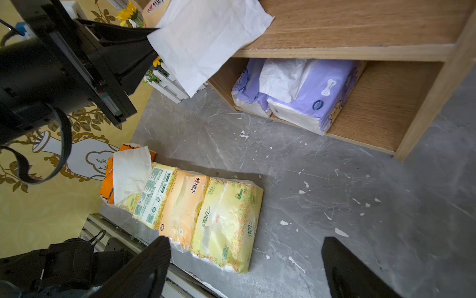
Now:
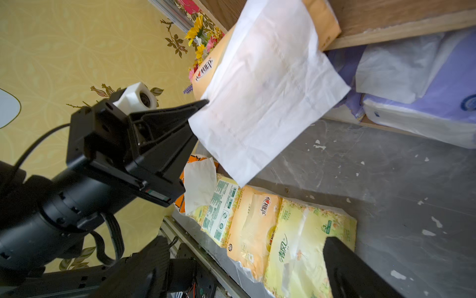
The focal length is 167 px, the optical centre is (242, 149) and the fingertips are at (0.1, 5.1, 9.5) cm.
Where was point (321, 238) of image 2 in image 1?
[235, 203]
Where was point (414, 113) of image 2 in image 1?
[291, 110]
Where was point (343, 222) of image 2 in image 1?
[251, 189]
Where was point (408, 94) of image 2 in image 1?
[287, 97]
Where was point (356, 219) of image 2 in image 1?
[263, 189]
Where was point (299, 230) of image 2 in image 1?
[219, 200]
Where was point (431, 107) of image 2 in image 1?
[299, 107]
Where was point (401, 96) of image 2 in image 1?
[283, 97]
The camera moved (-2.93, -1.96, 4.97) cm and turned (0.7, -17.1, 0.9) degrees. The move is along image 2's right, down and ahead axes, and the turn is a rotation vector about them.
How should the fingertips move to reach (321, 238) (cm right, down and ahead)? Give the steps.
In image 1: (235, 203)
Lens distortion: small
Corrected for the turn = (235, 203) rotated by (-0.7, 17.1, -0.9) degrees = (287, 207)
Parallax in x = 287 - 321 = -34 px
Pixels from centre = 287 - 242 = 45 px
Depth = (focal length * move right - pixels from centre * move ahead) / parallax = (167 * (-2.93) - 45 * 4.97) / (-34) = (-489.31 - 223.65) / (-34) = -712.96 / (-34) = 21.0 cm
Right of the camera ≈ 9.8 cm
Down from the camera ≈ 10.4 cm
From the fingertips = (right, down, depth) - fingertips = (9.8, 10.4, 21.0) - (0.1, 5.1, 9.5) = (9.7, 5.3, 11.5) cm
Between the fingers? no
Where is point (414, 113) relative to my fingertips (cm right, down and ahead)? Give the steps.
In image 1: (291, 110)
Lens distortion: small
Corrected for the turn = (291, 110) rotated by (-0.7, 17.1, -0.9) degrees = (351, 105)
Parallax in x = 351 - 414 = -63 px
Pixels from centre = 351 - 242 = 109 px
Depth = (focal length * move right - pixels from centre * move ahead) / parallax = (167 * (-2.93) - 109 * 4.97) / (-63) = (-489.31 - 541.73) / (-63) = -1031.04 / (-63) = 16.4 cm
Right of the camera ≈ 16.9 cm
Down from the camera ≈ -3.3 cm
From the fingertips = (right, down, depth) - fingertips = (16.9, -3.3, 16.4) - (0.1, 5.1, 9.5) = (16.8, -8.4, 6.9) cm
Between the fingers? no
